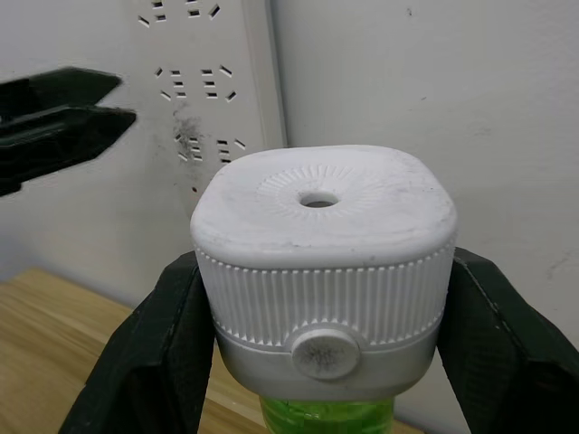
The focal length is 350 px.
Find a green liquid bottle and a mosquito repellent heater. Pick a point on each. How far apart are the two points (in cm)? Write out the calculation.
Green liquid bottle: at (326, 418), depth ≈ 8.0 cm
Mosquito repellent heater: at (324, 262), depth ≈ 6.1 cm
Offset in the image plane ≈ 3.8 cm
Depth offset = 8.0 - 6.1 = 1.9 cm
Distance = √(offset in the image plane² + depth offset²) = √(3.8² + 1.9²) = 4.2 cm
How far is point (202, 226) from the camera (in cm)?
6.9
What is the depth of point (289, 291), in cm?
6.3
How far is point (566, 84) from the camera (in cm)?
15.5
